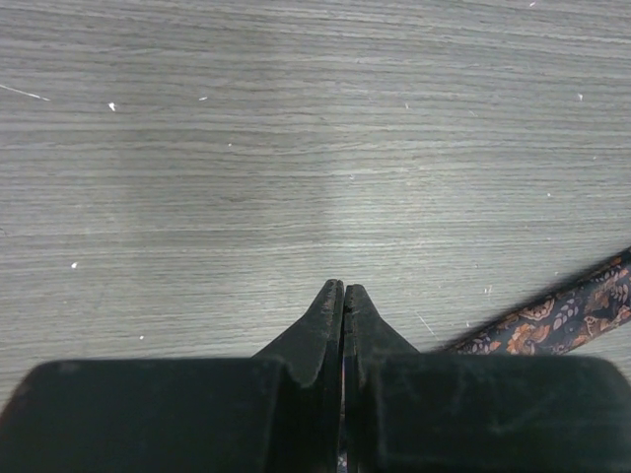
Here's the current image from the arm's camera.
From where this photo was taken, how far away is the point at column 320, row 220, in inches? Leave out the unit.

8.3

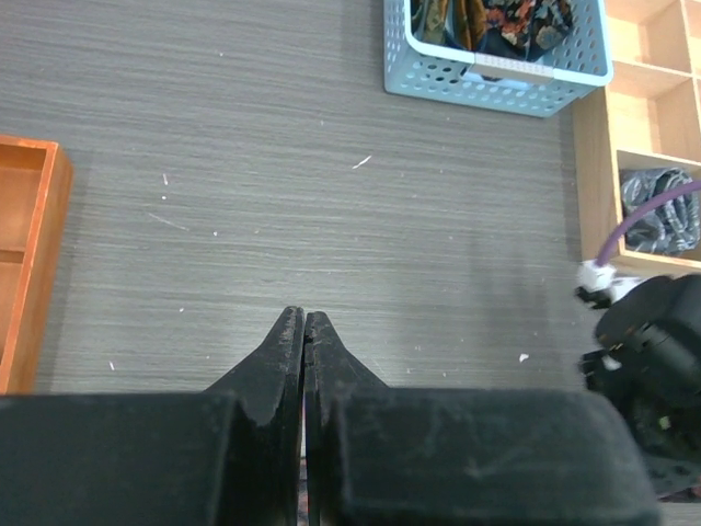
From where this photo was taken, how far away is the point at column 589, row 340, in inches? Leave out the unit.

19.0

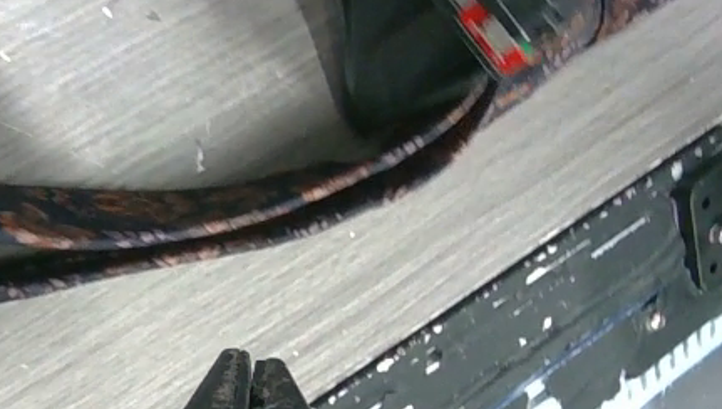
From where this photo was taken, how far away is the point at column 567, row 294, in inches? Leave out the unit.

14.4

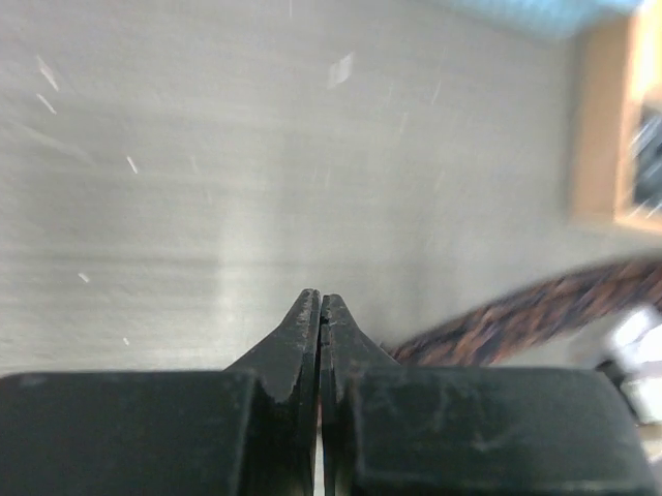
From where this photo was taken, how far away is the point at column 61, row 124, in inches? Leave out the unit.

10.0

